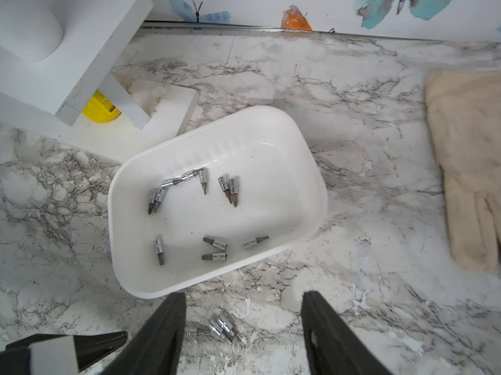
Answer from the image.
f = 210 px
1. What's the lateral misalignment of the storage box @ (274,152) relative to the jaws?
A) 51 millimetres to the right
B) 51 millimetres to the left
A) 51 millimetres to the right
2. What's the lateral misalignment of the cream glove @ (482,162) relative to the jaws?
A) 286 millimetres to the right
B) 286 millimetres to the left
A) 286 millimetres to the right
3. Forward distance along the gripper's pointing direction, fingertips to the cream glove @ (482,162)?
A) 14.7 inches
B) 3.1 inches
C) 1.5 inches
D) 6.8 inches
D) 6.8 inches
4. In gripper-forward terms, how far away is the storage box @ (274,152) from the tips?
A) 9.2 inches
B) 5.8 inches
A) 9.2 inches
